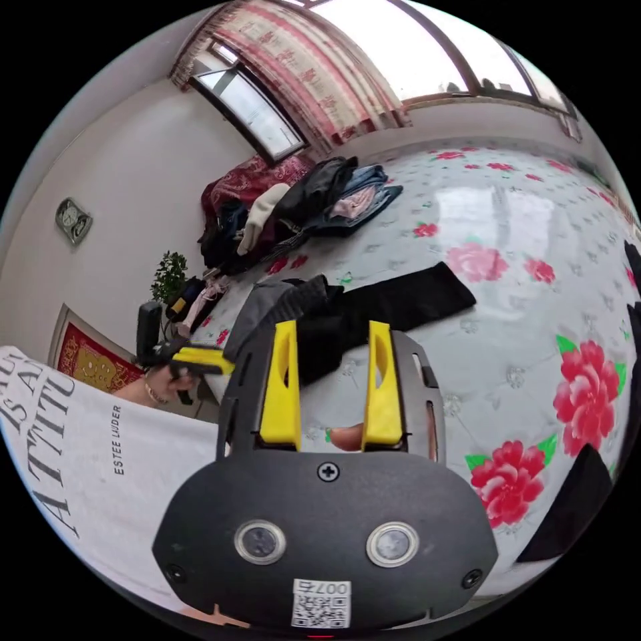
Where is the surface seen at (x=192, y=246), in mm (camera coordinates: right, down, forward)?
(-1187, -747, 1378)

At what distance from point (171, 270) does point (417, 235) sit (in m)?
1.432

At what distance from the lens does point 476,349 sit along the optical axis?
22.9 centimetres

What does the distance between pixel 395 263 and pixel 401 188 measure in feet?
1.466

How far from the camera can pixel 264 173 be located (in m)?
1.187

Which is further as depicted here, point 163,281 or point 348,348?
point 163,281

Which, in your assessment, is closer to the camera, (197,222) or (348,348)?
(348,348)

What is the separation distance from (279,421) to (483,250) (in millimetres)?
478

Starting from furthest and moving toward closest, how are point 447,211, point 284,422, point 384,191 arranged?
point 384,191 → point 447,211 → point 284,422

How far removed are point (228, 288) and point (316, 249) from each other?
22.89 inches

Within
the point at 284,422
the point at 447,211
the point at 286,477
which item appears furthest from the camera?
the point at 447,211

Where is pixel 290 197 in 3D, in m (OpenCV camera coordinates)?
(-0.106, -0.419, 0.514)

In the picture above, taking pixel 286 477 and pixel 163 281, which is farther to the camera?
pixel 163 281

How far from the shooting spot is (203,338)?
78.7 cm

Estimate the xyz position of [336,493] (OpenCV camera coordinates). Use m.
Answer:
(0.004, 0.045, 0.039)

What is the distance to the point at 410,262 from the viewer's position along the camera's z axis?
38.8 centimetres

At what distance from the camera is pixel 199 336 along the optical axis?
0.830 meters

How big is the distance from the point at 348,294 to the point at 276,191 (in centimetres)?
60.7

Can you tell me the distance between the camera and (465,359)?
23.3 cm

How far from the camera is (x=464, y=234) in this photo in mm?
345

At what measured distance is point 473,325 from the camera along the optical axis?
0.816 ft

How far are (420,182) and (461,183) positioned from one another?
0.175 m

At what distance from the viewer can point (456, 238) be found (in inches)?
13.87
